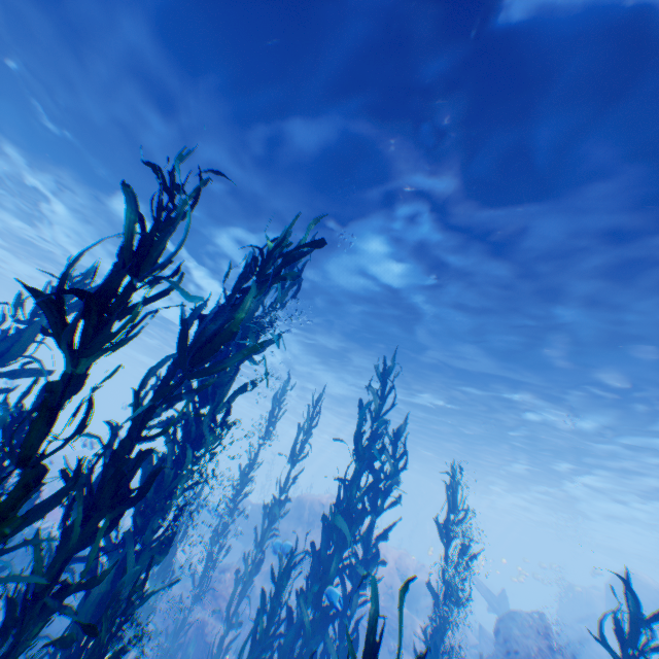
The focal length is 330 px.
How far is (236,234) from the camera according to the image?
12.5 metres

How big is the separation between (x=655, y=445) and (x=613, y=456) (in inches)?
131

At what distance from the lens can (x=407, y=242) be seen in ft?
31.9

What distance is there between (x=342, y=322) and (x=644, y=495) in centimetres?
2390

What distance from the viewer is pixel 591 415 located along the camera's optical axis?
14.9 m

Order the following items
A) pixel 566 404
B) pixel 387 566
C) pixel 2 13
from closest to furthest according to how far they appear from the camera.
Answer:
pixel 2 13
pixel 566 404
pixel 387 566

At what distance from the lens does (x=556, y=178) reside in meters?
6.74

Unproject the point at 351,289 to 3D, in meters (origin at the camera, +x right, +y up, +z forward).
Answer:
(0.87, 1.56, 12.97)

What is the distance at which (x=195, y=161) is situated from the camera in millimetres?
9945

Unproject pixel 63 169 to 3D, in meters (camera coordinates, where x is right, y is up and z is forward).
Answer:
(-10.39, 6.25, 12.86)

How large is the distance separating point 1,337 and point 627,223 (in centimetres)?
1139

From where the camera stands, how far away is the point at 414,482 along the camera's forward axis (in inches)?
2093

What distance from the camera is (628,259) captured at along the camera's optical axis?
25.3ft

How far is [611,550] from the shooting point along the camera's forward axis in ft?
155

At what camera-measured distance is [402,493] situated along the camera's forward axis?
56125mm

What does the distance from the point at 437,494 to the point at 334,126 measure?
5749cm

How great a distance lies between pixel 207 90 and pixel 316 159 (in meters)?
2.94

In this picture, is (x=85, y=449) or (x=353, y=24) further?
(x=85, y=449)

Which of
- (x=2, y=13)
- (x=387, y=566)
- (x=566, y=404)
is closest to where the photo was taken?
(x=2, y=13)

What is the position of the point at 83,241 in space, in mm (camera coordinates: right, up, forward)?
(-13637, 4889, 18297)

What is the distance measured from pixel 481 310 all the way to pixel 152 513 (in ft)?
34.9

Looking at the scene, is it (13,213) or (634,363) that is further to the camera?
(13,213)

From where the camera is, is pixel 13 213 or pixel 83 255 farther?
pixel 13 213
